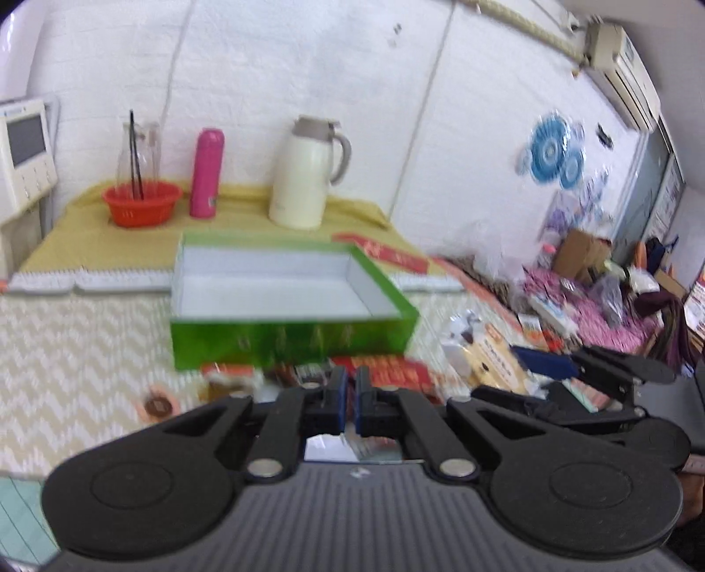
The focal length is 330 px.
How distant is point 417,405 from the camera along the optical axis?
8.8 cm

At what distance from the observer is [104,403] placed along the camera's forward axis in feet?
0.716

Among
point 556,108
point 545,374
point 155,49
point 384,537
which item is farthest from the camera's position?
point 556,108

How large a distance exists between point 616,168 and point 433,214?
4.667ft

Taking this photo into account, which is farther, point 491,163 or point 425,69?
point 491,163

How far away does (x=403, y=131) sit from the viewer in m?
0.833

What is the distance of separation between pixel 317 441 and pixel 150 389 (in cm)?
17.1

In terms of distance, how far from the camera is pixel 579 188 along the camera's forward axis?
1323 mm

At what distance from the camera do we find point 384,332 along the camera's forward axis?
37.0cm

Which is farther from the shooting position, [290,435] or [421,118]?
[421,118]

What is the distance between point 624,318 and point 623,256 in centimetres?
129.5

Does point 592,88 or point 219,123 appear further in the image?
point 592,88

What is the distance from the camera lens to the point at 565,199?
1308 millimetres

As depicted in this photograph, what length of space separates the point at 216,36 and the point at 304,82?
0.812ft

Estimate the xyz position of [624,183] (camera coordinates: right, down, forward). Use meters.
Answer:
(1.708, -0.712, 1.548)

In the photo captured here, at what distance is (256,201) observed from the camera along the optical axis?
2.478 ft

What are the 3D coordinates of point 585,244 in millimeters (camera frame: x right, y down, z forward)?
(1058, -229, 1291)

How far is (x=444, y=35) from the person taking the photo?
0.699m

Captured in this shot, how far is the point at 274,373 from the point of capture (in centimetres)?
32.6

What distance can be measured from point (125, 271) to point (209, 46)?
20.53 inches

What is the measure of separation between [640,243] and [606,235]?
0.830 metres

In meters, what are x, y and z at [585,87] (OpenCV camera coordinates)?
(1.000, -0.923, 0.998)

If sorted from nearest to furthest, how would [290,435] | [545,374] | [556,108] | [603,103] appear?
[290,435]
[545,374]
[556,108]
[603,103]
